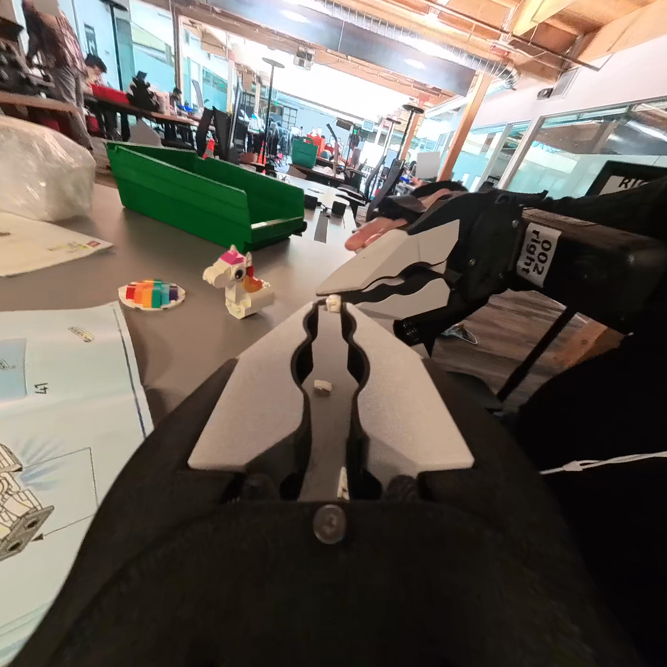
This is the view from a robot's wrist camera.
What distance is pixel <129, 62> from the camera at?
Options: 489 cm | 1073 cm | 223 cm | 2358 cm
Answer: 489 cm
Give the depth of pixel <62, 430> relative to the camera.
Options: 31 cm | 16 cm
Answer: 16 cm
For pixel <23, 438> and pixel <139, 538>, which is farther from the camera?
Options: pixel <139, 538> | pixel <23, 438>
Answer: pixel <23, 438>
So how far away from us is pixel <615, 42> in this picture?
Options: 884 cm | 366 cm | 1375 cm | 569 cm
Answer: 366 cm
